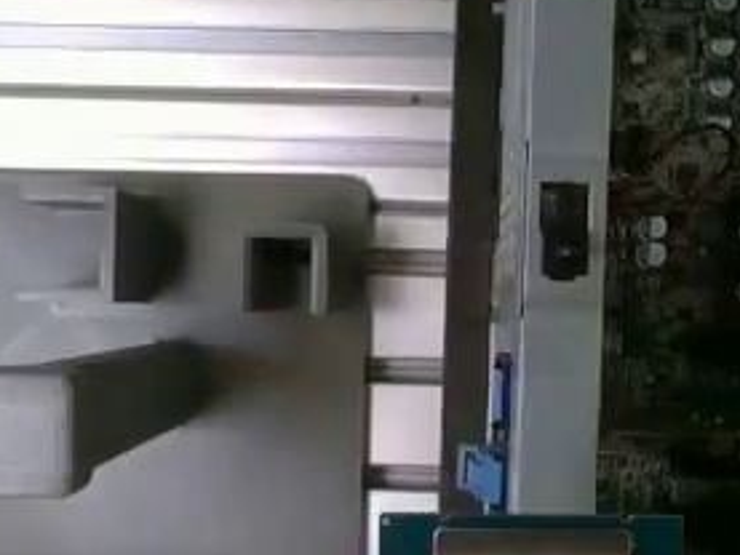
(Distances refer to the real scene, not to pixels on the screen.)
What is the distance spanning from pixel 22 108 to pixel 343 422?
0.165 meters

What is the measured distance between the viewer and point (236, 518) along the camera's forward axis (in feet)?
1.264

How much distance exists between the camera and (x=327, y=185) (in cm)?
38.5

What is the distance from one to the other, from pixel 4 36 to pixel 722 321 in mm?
279

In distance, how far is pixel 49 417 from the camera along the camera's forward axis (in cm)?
24.8

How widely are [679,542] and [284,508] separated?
24.2 cm

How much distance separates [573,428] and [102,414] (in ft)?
0.409

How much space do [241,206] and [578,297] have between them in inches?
7.83

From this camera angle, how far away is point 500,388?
247 mm

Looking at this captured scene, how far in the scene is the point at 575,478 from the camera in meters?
0.209

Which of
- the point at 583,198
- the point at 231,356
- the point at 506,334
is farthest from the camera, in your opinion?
the point at 231,356

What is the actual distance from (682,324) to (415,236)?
100mm

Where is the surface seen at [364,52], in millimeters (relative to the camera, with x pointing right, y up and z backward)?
(-1, 82, -389)

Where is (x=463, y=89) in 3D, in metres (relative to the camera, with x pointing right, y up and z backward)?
(0.033, 0.065, -0.367)

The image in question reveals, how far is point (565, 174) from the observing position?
0.211m

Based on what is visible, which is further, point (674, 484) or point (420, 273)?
point (420, 273)

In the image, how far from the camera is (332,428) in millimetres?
383

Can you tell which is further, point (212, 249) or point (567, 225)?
point (212, 249)

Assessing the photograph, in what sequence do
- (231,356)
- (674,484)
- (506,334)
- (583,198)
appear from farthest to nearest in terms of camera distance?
(231,356)
(674,484)
(506,334)
(583,198)

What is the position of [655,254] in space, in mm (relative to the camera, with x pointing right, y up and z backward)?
(96, 8, -349)

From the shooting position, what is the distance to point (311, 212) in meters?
0.385

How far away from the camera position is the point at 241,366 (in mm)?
385
